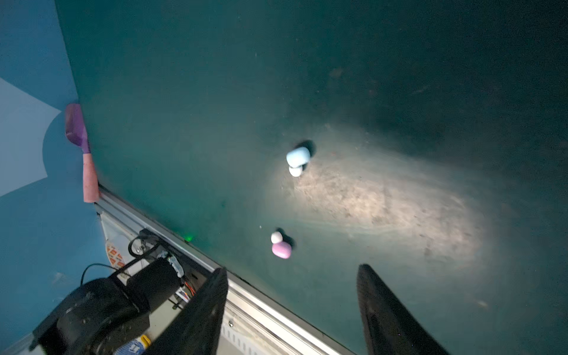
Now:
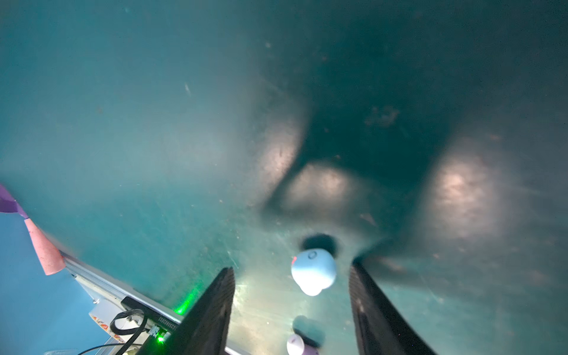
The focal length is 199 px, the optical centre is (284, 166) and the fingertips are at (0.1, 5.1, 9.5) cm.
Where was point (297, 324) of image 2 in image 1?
[280, 222]
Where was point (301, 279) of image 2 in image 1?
[289, 167]
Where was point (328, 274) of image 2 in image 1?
[304, 156]
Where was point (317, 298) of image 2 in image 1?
[297, 193]
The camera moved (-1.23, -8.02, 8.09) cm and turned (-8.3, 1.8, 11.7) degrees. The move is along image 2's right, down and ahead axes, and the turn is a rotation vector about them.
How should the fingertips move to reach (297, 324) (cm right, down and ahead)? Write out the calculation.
Same point in image 1: (280, 222)
Lens distortion: small
With the camera's turn undone = (280, 222) rotated by (8.3, -1.8, -11.7) degrees = (282, 192)
Disparity in y = 192 - 324 = -132 px
Pixels from centre = 192 - 166 = 26 px
Depth = (focal length · move down - pixels from centre · move ahead) / disparity = (199 · (-8.02) - 26 · 8.09) / (-132) = (-1595.98 - 210.34) / (-132) = -1806.32 / (-132) = 13.7 cm
Right of the camera ≈ 0.9 cm
Down from the camera ≈ 10.2 cm
Offset = (right, down, depth) - fingertips = (0.9, 10.2, 13.7) - (0.1, 5.1, 9.5) = (0.8, 5.1, 4.2) cm
If I closed now, would that point be between the fingertips? no
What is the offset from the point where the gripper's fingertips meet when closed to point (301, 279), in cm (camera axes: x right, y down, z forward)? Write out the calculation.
Same point in image 1: (289, 167)
Lens distortion: small
With the camera's turn undone = (289, 167) rotated by (8.3, -1.8, -11.7) degrees = (280, 138)
Disparity in y = 138 - 279 = -141 px
Pixels from centre = 138 - 166 = -28 px
Depth = (focal length · move down - pixels from centre · move ahead) / disparity = (199 · (-8.02) - (-28) · 8.09) / (-141) = (-1595.98 - (-226.52)) / (-141) = -1369.46 / (-141) = 9.7 cm
Right of the camera ≈ 0.8 cm
Down from the camera ≈ 5.1 cm
Offset = (right, down, depth) - fingertips = (0.8, 5.1, 9.7) - (0.1, 5.1, 9.5) = (0.7, 0.0, 0.2) cm
If I closed now, would that point be between the fingertips? yes
